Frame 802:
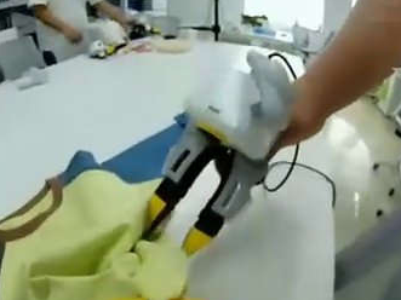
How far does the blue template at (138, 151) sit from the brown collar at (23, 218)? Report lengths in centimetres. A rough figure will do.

23

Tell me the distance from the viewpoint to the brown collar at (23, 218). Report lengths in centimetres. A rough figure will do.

28

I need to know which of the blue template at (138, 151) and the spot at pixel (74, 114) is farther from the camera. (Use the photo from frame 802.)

spot at pixel (74, 114)

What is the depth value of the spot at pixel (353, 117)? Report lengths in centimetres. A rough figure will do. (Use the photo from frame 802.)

325

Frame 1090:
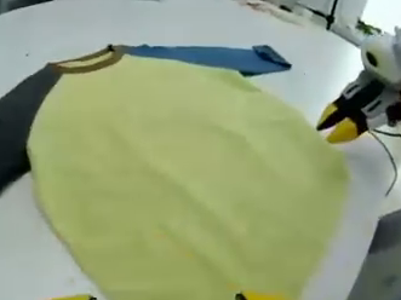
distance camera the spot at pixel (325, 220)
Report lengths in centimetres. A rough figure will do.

24

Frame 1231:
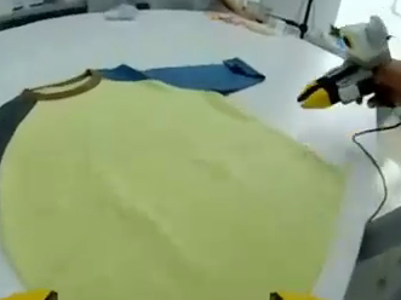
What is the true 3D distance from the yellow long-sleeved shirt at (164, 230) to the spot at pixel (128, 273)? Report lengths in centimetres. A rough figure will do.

5

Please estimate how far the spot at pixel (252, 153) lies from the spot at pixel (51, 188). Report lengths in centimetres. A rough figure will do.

23

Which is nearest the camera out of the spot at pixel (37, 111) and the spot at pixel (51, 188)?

spot at pixel (51, 188)

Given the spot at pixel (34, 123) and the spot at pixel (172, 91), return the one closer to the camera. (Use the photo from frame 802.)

spot at pixel (34, 123)

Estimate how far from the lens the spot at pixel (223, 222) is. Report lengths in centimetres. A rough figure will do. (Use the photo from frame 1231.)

22

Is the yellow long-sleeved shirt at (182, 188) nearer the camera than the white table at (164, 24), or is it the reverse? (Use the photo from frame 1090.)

yellow long-sleeved shirt

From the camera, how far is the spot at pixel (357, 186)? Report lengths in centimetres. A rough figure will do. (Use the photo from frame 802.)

185

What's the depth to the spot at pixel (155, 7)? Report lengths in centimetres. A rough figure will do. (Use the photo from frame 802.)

425

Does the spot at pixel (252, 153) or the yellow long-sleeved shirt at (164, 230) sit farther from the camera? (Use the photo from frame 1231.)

spot at pixel (252, 153)

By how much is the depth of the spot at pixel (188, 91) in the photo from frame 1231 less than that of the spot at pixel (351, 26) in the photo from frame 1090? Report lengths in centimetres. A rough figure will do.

223

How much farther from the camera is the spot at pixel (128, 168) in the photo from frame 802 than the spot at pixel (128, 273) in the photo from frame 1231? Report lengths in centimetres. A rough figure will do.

23

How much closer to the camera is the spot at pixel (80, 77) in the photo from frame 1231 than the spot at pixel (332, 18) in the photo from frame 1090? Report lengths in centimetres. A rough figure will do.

136

